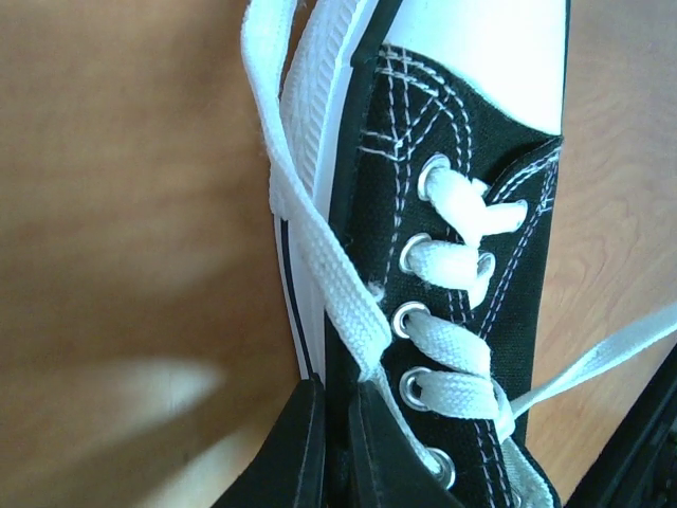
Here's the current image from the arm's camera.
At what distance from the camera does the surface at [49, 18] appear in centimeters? 6.9
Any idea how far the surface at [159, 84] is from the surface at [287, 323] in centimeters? 6.1
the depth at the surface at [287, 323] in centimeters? 10.5
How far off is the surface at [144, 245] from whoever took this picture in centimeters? 8.2
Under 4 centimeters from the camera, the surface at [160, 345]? no
